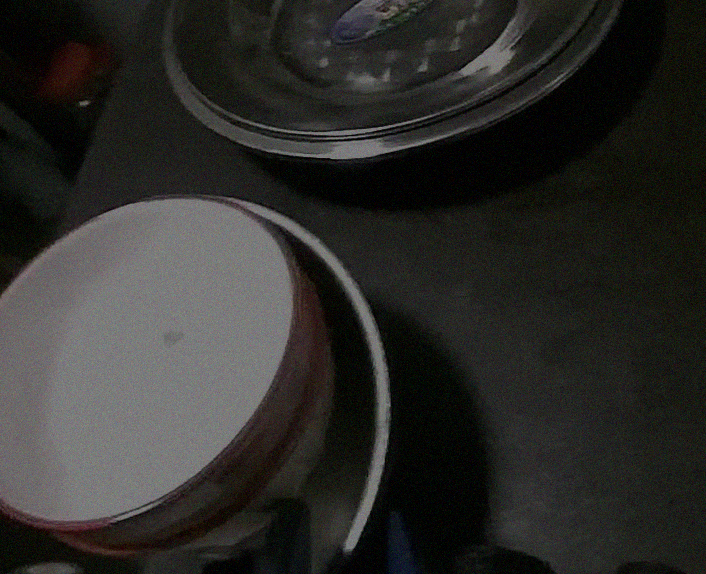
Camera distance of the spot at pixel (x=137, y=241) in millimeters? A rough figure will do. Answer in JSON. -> {"estimate_mm": 174}
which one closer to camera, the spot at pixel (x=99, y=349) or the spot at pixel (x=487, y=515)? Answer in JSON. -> {"estimate": "spot at pixel (x=99, y=349)"}
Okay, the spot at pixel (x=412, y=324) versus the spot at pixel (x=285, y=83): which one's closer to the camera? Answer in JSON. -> {"estimate": "spot at pixel (x=412, y=324)"}
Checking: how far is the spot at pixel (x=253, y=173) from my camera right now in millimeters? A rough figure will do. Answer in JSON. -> {"estimate_mm": 269}
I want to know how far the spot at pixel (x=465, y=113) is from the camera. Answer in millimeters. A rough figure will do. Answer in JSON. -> {"estimate_mm": 218}
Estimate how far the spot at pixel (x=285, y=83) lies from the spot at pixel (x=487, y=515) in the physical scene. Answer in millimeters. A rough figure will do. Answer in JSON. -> {"estimate_mm": 158}
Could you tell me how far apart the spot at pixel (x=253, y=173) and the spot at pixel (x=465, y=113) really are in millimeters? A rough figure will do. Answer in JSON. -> {"estimate_mm": 85}
